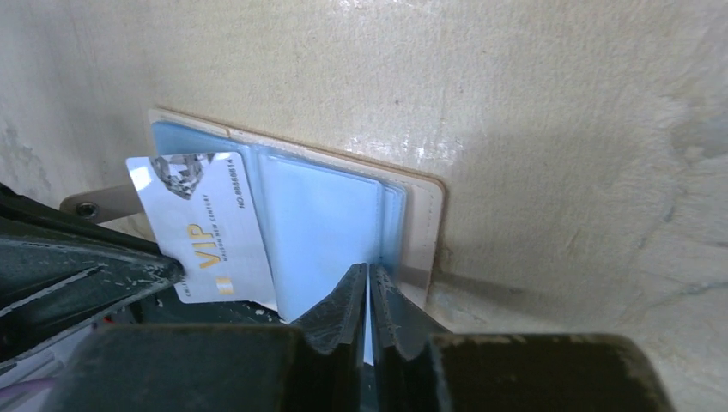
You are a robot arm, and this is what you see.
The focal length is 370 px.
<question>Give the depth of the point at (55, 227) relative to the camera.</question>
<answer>~17.1 cm</answer>
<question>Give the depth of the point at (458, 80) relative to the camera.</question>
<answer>~11.2 cm</answer>
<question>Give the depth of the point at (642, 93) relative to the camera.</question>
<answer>~9.2 cm</answer>
